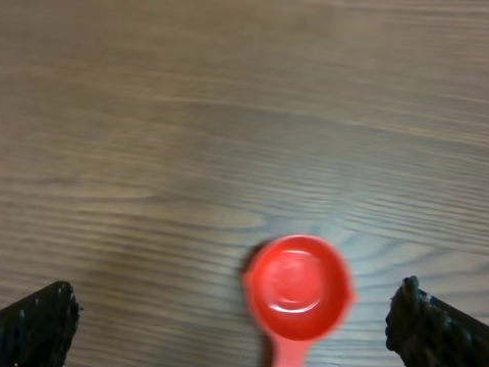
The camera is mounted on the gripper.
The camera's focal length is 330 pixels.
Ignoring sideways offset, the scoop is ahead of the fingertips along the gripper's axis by 0.098 m.
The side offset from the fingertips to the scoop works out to 0.040 m to the right.
